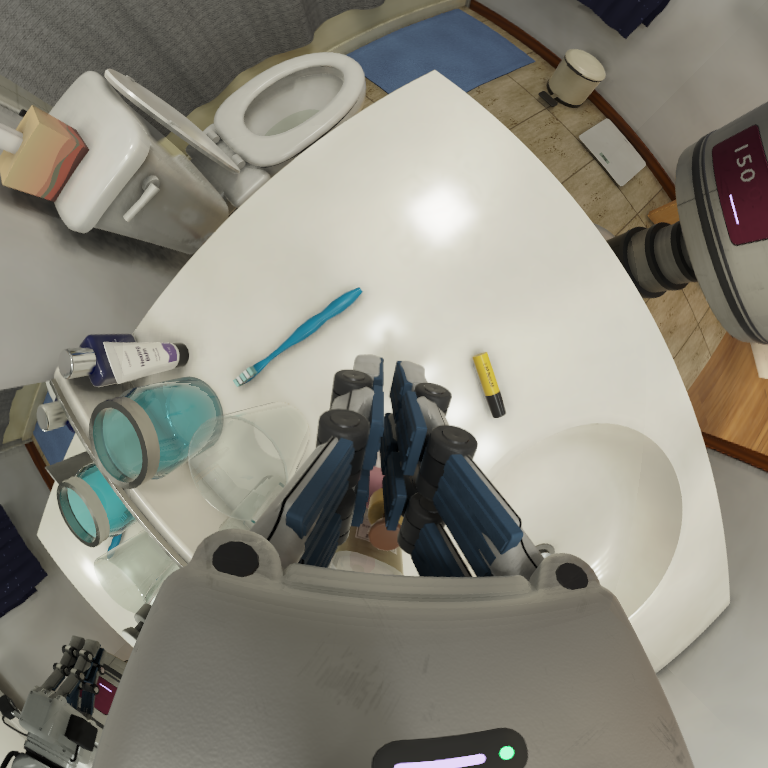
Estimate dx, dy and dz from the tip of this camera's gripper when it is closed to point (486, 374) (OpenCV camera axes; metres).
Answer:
(0.099, -0.026, 0.160)

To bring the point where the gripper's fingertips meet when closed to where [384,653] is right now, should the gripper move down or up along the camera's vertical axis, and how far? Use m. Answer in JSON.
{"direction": "down", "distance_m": 0.019}

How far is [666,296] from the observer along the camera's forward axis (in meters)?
1.119

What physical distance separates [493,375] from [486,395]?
2.1cm

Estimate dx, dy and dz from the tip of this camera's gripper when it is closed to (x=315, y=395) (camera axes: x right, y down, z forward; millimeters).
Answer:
(-68, -5, 183)

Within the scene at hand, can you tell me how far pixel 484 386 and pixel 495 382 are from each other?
0.012 meters

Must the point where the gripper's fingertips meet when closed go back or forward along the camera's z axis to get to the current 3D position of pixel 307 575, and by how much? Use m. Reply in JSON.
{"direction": "back", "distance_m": 0.099}

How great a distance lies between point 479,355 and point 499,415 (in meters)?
0.063

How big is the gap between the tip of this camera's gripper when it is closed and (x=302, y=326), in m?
0.196

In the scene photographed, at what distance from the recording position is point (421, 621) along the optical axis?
3.9 cm

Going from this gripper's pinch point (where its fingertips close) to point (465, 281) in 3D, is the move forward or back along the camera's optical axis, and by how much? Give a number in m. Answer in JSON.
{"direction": "forward", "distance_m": 0.164}

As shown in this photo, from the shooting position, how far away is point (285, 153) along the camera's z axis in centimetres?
69.1

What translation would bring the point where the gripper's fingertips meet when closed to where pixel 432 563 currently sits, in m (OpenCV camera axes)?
(0.016, 0.039, -0.055)

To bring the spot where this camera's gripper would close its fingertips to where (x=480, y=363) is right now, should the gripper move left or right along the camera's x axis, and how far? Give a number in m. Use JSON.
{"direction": "right", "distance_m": 0.093}

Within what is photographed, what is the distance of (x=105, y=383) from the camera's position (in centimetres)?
26.6

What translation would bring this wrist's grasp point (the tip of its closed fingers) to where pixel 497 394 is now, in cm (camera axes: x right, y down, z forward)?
(11.1, -0.6, 16.3)

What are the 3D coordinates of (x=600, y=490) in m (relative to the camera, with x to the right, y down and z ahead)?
(0.366, 0.180, 0.462)

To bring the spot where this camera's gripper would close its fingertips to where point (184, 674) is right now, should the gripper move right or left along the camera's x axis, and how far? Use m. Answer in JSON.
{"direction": "left", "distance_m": 0.023}

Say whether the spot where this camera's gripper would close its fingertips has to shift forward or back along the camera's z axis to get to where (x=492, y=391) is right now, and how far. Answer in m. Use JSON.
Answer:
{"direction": "forward", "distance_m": 0.162}

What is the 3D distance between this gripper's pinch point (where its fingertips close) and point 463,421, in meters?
0.201
